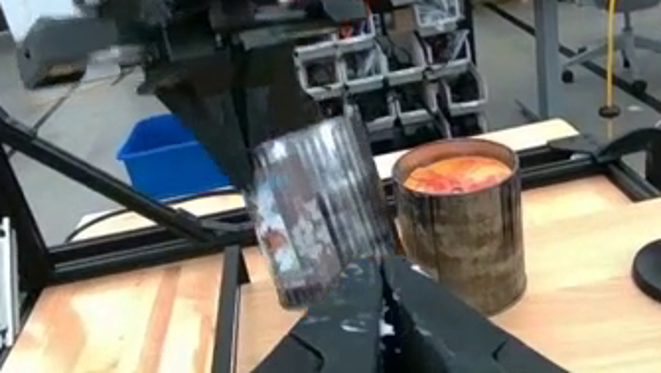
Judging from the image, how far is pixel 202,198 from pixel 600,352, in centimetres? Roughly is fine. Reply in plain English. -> Pixel 202,198 and pixel 600,352 sit about 67 cm from each other.
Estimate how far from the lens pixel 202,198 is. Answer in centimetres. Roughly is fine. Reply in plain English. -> The camera depth at pixel 202,198 is 93 cm.
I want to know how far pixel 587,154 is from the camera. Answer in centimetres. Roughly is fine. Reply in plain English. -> The z-distance from the camera to pixel 587,154 is 81 cm.
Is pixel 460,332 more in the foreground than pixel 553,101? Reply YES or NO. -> YES
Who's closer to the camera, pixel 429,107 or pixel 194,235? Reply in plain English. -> Between pixel 429,107 and pixel 194,235, the one more in the foreground is pixel 194,235.
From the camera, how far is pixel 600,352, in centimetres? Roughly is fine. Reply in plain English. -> Pixel 600,352 sits 36 cm from the camera.
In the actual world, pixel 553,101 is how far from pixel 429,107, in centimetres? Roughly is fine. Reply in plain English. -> Pixel 429,107 lies at a distance from pixel 553,101 of about 75 cm.
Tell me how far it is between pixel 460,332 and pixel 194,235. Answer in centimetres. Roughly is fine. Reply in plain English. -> Pixel 460,332 and pixel 194,235 are 75 cm apart.
